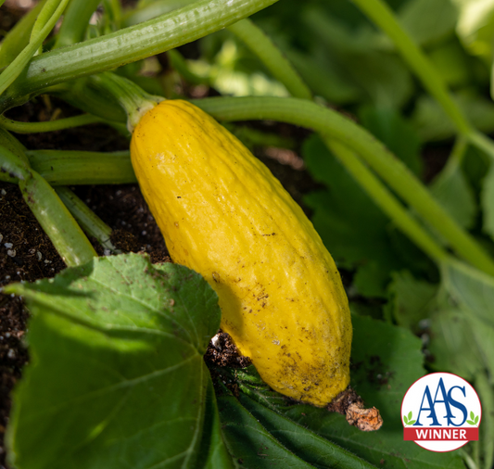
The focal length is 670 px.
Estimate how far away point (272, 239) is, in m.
0.318
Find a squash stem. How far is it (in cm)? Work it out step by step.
Location: (127, 95)
Edges: (94, 75), (146, 111)
Apparent span = sqrt((146 - 94)**2 + (111 - 75)**2) = 63 px
Physical span ~ 3.3 cm
Distance = focal length * physical span / apparent span = 670 * 3.3 / 63 = 35.1 cm
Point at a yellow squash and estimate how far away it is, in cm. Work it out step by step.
Location: (247, 250)
Edges: (153, 108), (339, 392)
Apparent span = sqrt((339 - 153)**2 + (392 - 108)**2) = 339 px
Physical span ~ 16.4 cm
Distance = focal length * physical span / apparent span = 670 * 16.4 / 339 = 32.4 cm
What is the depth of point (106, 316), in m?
0.287
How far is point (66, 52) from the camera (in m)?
0.314
